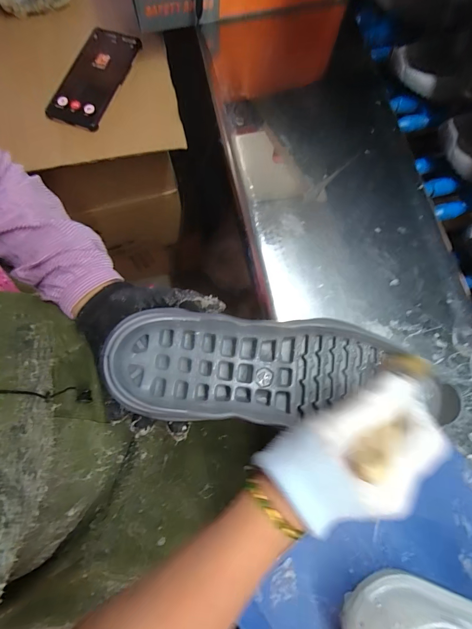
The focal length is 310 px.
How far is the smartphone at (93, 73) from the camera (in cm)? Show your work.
Edges: (119, 32), (68, 124)
Real size across the view ≈ 15.4 cm
Apparent size = sqrt((119 - 68)^2 + (124 - 32)^2) = 105 px
Distance = focal length * real size / apparent size = 310 * 15.4 / 105 = 45.5 cm
